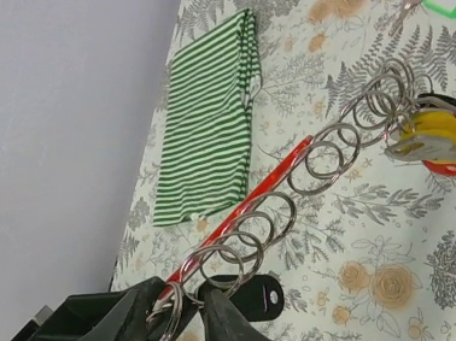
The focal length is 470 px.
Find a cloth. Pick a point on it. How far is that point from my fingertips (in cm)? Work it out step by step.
Where the fingertips would meet: pixel (175, 299), depth: about 14.9 cm
Cloth: pixel (215, 72), depth: about 65.8 cm
Ahead = object depth - fingertip depth = 65.8 - 14.9 = 50.9 cm
Right of the fingertips: about 5.3 cm
Down from the fingertips: about -25.3 cm
Total distance = sqrt(ahead^2 + right^2 + down^2) = sqrt(50.9^2 + 5.3^2 + (-25.3)^2) = 57.1 cm
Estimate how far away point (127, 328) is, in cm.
10.9
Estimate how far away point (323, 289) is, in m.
0.469
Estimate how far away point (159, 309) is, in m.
0.167
